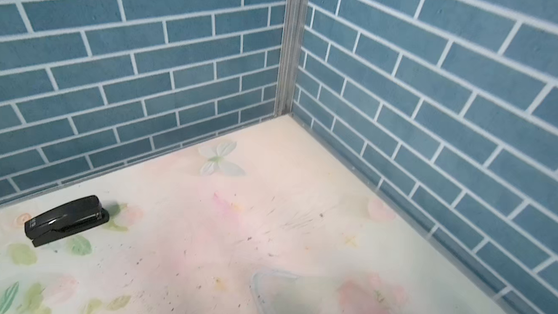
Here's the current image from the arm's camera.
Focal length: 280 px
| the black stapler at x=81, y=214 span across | 4.4 centimeters |
